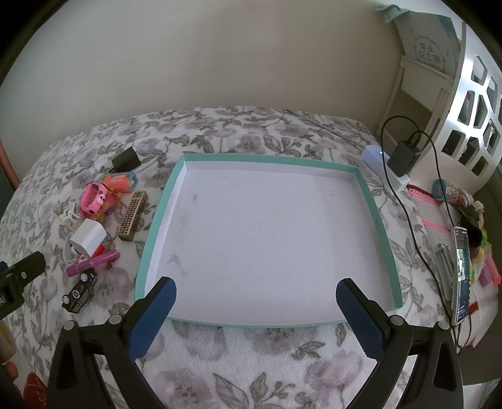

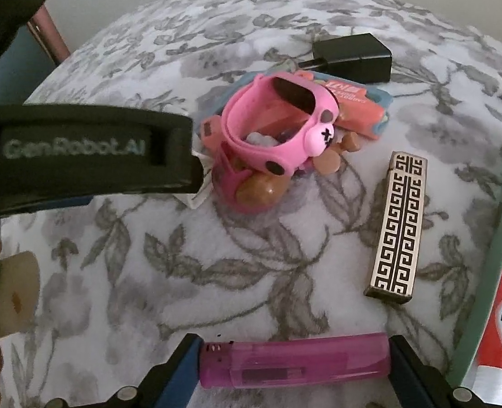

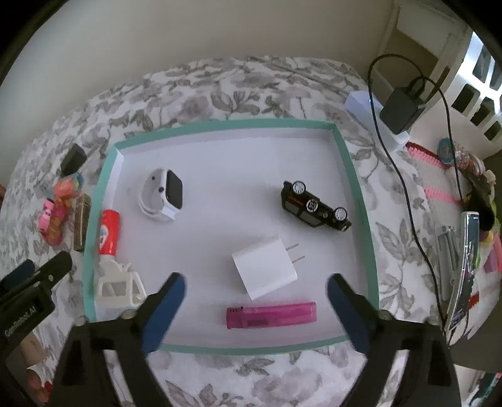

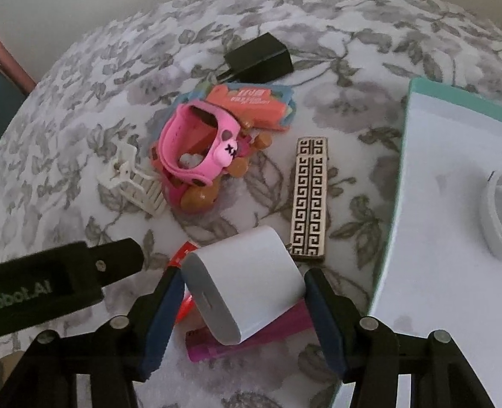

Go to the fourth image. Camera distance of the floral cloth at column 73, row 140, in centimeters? 27.9cm
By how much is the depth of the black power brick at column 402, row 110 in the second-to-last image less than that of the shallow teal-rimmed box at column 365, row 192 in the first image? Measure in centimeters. 9.8cm
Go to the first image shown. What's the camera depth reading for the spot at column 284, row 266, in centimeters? 21.8cm
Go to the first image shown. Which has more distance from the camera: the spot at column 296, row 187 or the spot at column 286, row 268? the spot at column 296, row 187
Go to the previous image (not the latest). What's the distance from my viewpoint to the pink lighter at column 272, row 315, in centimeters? 15.3cm
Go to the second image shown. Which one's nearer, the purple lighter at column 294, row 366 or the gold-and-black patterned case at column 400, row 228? the purple lighter
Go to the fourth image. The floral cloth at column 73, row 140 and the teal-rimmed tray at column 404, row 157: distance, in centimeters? 35.4cm
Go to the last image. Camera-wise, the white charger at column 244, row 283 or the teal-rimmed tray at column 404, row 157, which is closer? the white charger
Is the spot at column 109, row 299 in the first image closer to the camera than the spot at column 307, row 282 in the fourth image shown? nope
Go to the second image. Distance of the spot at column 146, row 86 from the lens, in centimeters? 25.9cm
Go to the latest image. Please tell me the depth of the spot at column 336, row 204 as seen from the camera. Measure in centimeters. 16.3cm
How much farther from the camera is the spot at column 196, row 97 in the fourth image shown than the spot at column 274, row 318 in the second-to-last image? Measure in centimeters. 6.0cm
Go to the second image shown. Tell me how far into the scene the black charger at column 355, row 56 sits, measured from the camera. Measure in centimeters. 17.4cm
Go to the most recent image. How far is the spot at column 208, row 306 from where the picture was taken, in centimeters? 10.3cm
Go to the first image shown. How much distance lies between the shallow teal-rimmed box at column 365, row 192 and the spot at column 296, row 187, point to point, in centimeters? 11.4cm
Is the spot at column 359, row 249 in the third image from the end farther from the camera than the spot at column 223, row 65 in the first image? nope
